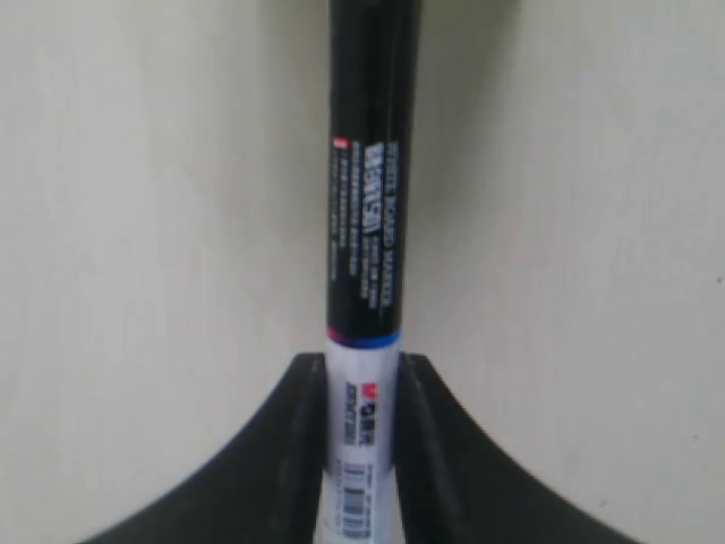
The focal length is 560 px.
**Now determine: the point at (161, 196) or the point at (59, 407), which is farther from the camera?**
point at (59, 407)

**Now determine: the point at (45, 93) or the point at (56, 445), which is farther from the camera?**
point at (56, 445)

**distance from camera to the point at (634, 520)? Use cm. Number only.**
15.5

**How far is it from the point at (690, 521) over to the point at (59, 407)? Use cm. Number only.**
18.0

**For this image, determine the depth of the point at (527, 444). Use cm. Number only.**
15.2

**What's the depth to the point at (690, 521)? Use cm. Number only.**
15.3

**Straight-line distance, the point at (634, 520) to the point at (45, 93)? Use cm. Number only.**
19.1

